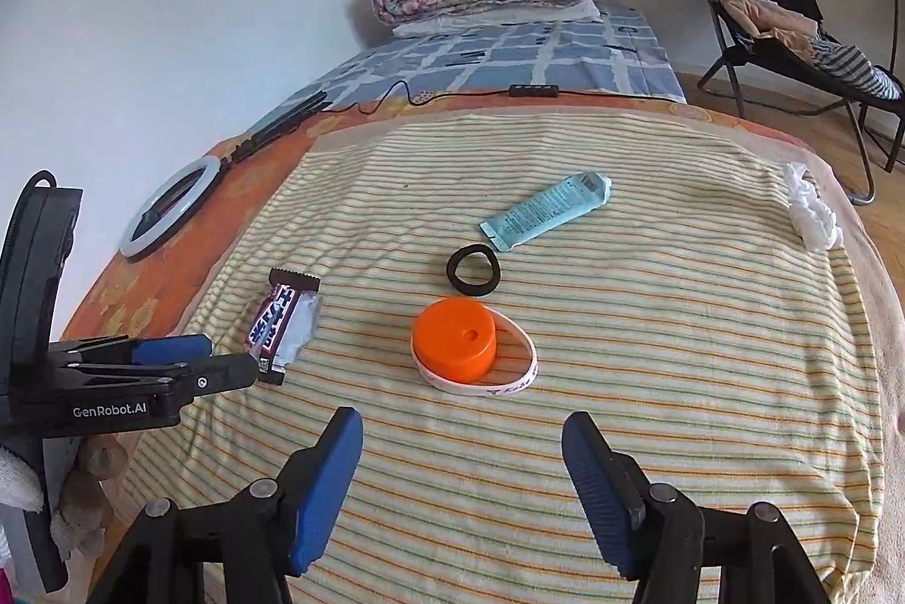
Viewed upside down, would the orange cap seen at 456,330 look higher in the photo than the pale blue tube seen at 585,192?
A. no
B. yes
B.
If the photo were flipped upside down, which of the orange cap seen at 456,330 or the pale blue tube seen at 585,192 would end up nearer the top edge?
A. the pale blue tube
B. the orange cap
B.
